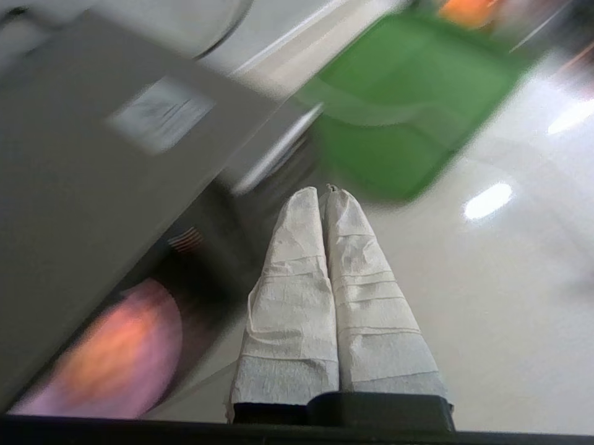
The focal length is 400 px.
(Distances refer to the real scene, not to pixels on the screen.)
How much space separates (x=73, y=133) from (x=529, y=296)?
1.792 feet

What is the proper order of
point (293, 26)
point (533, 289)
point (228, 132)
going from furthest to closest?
1. point (293, 26)
2. point (533, 289)
3. point (228, 132)

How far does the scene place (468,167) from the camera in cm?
60.1

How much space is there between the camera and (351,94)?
685 mm

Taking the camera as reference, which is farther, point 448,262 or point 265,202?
point 448,262

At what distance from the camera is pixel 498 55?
0.69 metres

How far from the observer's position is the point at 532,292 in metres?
0.51

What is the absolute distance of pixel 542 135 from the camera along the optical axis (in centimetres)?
61.5

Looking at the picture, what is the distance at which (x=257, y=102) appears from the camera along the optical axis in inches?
13.10

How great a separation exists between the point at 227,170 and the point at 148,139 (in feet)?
0.25

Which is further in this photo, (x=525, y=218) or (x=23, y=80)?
(x=525, y=218)

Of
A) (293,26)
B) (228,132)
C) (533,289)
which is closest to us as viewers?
(228,132)

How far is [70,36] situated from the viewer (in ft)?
1.34

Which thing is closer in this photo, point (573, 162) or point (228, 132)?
point (228, 132)

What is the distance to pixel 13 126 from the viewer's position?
0.36 metres

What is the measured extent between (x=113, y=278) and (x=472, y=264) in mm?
447

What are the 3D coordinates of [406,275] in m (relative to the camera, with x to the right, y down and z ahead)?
(0.145, 0.071, 0.535)

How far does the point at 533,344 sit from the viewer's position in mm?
487

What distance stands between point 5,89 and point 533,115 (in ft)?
2.32

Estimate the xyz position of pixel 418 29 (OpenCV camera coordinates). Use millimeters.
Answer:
(221, -352, 733)

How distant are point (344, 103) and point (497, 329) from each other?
0.41 metres

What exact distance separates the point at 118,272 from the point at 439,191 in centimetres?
46.4

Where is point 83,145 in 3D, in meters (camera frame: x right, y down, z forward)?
(-0.182, -0.065, 0.331)
